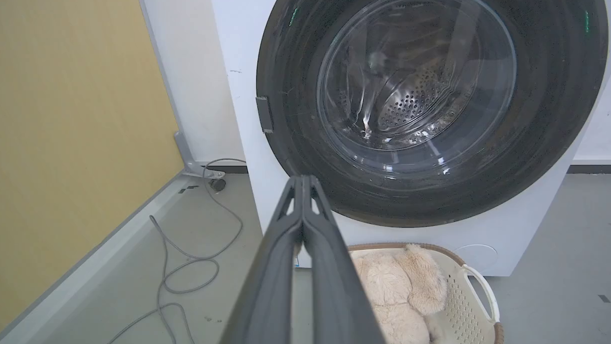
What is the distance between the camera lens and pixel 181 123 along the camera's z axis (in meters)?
1.087

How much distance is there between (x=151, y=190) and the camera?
0.958 metres

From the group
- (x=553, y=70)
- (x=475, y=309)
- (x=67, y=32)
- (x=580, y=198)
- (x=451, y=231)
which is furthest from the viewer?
(x=580, y=198)

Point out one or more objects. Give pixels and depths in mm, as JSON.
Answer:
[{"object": "white washing machine", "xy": [240, 95], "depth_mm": 431}]

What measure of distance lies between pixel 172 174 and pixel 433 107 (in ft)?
3.388

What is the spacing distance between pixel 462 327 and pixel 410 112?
1.394ft

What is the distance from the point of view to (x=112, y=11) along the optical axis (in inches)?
28.61

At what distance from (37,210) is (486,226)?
3.488ft

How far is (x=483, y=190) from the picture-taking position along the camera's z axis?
418 millimetres

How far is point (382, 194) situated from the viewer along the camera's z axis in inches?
18.30

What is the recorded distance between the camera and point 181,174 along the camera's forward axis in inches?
44.71

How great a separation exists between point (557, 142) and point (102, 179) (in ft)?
3.604

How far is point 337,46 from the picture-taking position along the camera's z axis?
38.9cm

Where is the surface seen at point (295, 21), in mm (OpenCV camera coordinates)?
(-15, -212, 337)

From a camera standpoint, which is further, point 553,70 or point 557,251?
point 557,251

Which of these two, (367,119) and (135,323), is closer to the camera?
(367,119)

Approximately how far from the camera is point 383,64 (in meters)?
0.417

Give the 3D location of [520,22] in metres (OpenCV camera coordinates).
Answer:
(0.289, -0.200, 0.306)
